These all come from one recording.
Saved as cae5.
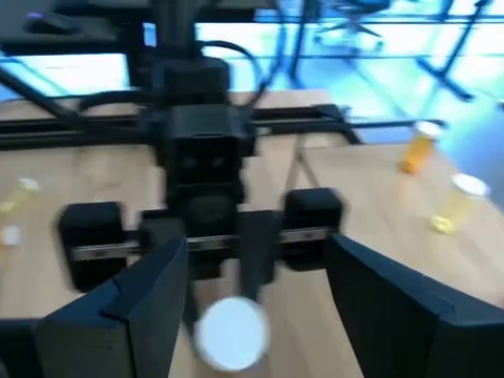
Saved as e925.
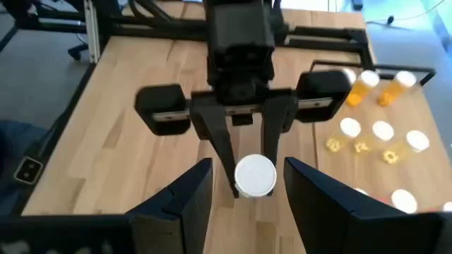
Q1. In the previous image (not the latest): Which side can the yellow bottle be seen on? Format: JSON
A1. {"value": "right"}

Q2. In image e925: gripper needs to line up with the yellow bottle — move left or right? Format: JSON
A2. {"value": "right"}

